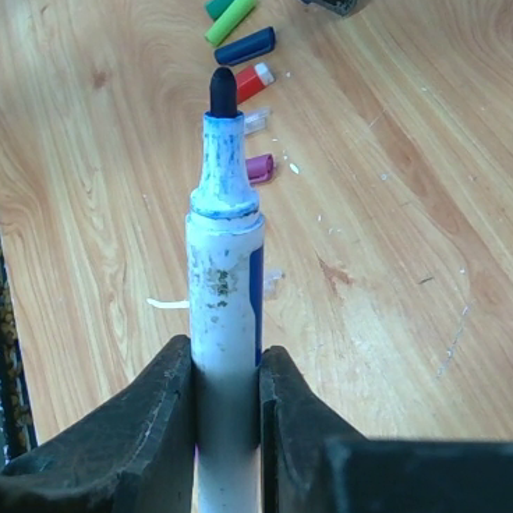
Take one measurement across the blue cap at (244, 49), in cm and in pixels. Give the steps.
Physical span ~ 4.1 cm
Edge pixels: (217, 61), (275, 36)
Span in pixels = sqrt((275 - 217)**2 + (61 - 36)**2) = 63 px
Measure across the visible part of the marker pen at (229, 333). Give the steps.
Physical span ~ 1.3 cm
Edge pixels: (191, 333), (259, 333)
Span in pixels = 259 - 191 = 68 px
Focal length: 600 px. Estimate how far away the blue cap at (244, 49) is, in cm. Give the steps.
Distance = focal length * physical span / span in pixels = 600 * 4.1 / 63 = 39.0 cm
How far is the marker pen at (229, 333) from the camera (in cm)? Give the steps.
Distance = focal length * physical span / span in pixels = 600 * 1.3 / 68 = 11.5 cm
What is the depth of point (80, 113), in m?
0.451
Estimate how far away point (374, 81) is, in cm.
34.6
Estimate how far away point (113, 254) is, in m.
0.383
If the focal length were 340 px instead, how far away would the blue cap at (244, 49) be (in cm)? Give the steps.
Distance = focal length * physical span / span in pixels = 340 * 4.1 / 63 = 22.1 cm
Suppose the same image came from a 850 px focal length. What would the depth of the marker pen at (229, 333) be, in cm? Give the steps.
Distance = focal length * physical span / span in pixels = 850 * 1.3 / 68 = 16.2 cm
